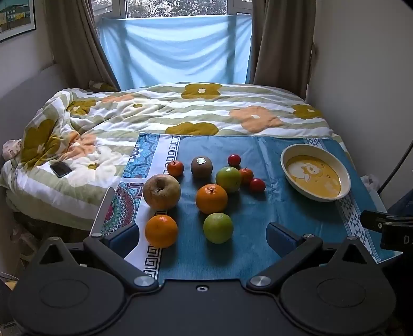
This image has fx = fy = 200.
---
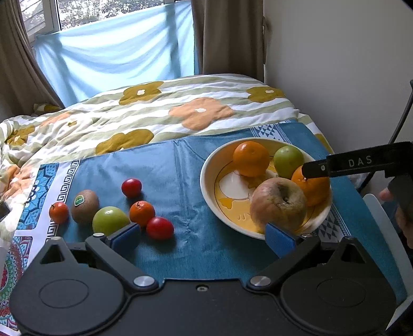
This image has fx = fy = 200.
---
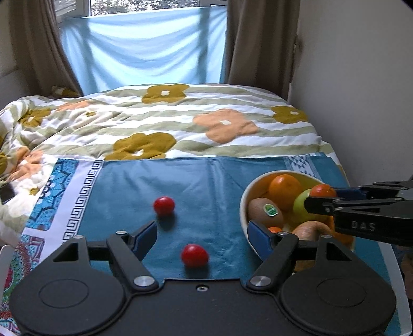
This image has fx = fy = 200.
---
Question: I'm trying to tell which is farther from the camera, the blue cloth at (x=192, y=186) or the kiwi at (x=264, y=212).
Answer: The blue cloth.

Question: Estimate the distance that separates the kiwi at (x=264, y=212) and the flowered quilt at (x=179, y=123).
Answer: 0.683 m.

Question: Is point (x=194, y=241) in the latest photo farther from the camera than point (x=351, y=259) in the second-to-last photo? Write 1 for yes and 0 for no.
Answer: 1

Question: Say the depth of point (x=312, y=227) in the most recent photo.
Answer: 0.210 m.

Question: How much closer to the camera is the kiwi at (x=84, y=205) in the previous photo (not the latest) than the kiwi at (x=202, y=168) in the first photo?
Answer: 0.187 m.

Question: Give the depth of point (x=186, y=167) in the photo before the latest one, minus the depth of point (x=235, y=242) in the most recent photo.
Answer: 0.086 m.

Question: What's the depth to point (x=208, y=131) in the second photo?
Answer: 0.792 m.

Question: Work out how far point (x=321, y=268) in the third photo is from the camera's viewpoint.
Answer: 0.060 m.

